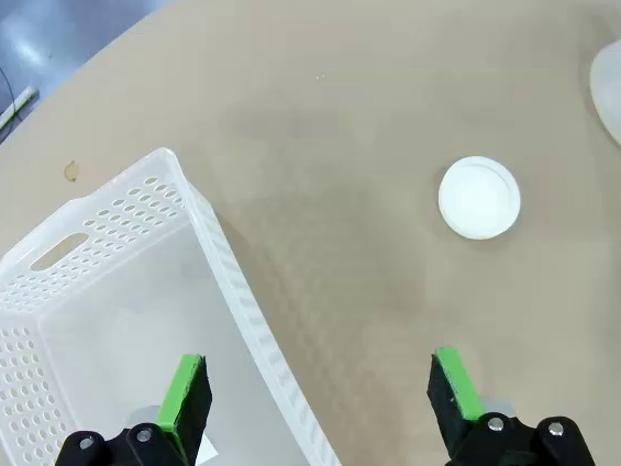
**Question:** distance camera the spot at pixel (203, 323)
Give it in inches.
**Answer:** Approx. 9.9 inches

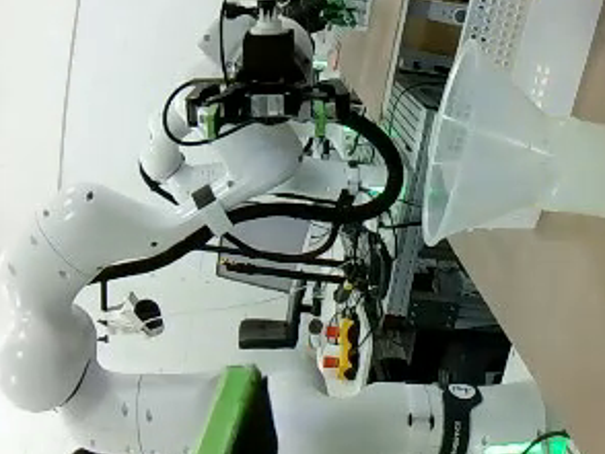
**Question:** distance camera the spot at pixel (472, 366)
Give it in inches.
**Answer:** Approx. 94.6 inches

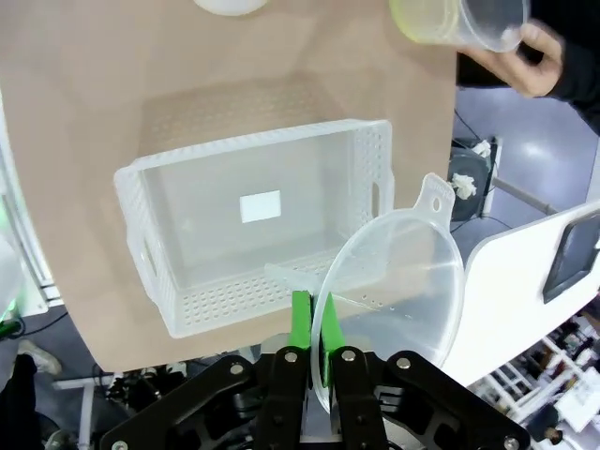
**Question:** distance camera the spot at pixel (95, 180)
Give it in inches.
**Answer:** Approx. 13.4 inches

